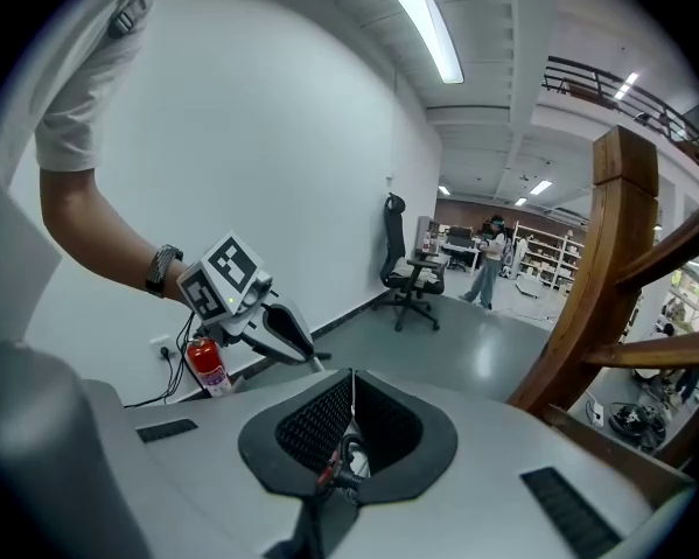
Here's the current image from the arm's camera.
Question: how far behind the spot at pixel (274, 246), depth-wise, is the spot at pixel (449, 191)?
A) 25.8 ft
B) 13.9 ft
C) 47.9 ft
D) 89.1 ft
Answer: B

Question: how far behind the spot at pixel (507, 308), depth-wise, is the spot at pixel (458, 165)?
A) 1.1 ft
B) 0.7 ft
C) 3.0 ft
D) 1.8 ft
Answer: C

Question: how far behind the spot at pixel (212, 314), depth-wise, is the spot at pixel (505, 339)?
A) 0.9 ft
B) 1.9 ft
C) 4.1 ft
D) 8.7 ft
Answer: C

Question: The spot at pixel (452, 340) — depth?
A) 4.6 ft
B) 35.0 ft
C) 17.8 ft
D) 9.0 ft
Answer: A

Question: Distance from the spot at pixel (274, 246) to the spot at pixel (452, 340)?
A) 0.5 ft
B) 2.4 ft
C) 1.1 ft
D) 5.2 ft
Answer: D

